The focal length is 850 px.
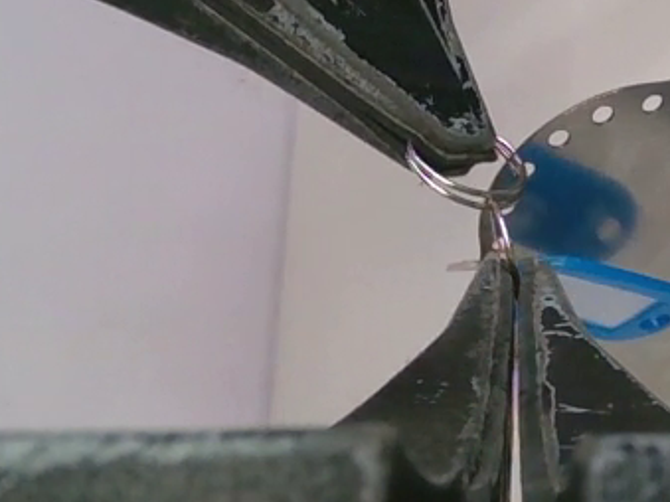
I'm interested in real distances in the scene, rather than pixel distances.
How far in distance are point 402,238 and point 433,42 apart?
1.958 feet

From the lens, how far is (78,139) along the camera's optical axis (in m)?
0.84

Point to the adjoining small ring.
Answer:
(467,176)

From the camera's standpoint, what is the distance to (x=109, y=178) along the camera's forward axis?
0.85m

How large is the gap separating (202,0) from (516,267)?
0.07 m

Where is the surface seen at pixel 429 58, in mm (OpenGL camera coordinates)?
(17, 35, -153)

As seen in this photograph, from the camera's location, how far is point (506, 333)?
10.8 cm

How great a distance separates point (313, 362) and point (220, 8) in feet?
2.24

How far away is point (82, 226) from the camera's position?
2.685ft

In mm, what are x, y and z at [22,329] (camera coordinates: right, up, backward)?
(-243, -60, -762)

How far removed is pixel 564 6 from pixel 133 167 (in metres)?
0.44

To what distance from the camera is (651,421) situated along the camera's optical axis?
0.08 m

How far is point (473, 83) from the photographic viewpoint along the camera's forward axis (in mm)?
154

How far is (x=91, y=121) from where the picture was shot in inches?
33.81

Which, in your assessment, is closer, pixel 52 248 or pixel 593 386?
pixel 593 386

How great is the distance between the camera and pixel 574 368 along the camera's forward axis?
0.09 meters

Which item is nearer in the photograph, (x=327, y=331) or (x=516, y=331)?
(x=516, y=331)

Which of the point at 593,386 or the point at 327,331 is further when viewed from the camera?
the point at 327,331
